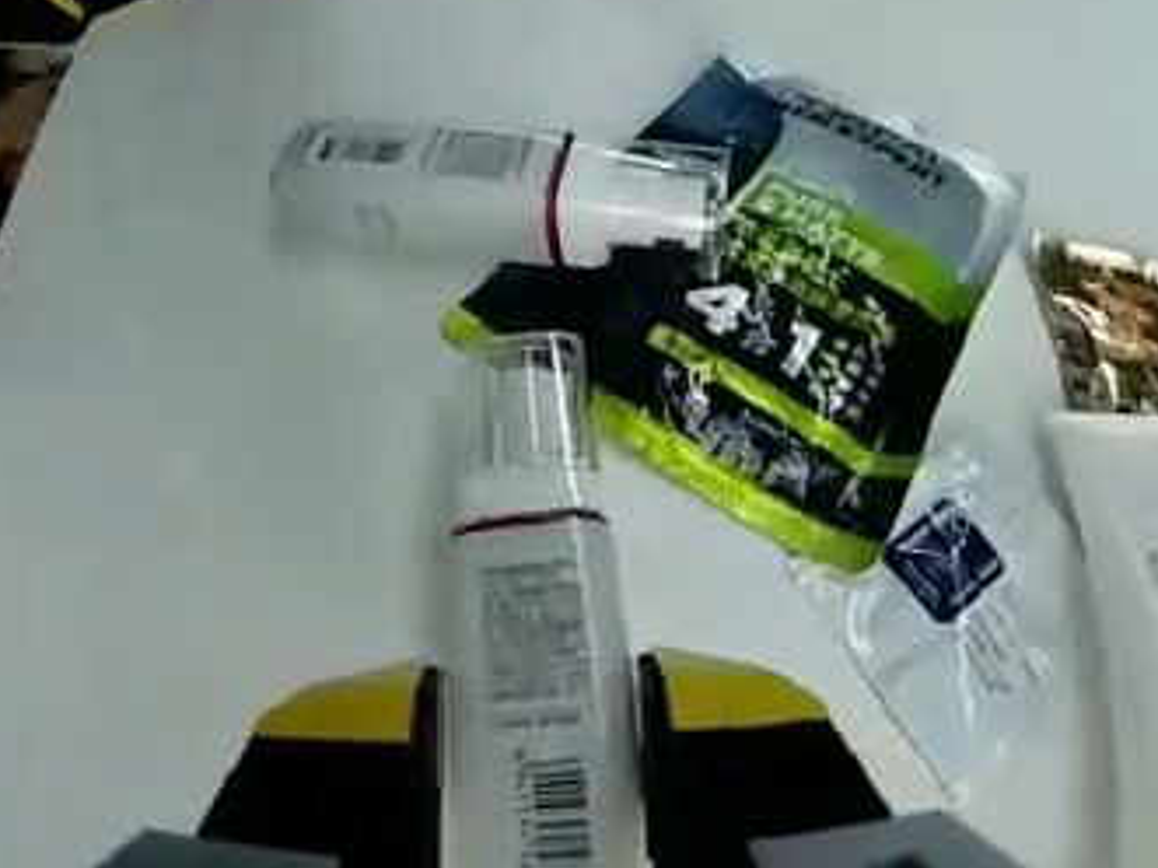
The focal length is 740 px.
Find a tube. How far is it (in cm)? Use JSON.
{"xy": [1145, 495], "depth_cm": 12.8}
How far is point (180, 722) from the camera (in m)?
0.124
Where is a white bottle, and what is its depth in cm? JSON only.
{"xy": [505, 197], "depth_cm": 17.4}
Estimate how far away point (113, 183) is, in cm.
24.0
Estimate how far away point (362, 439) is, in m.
0.166
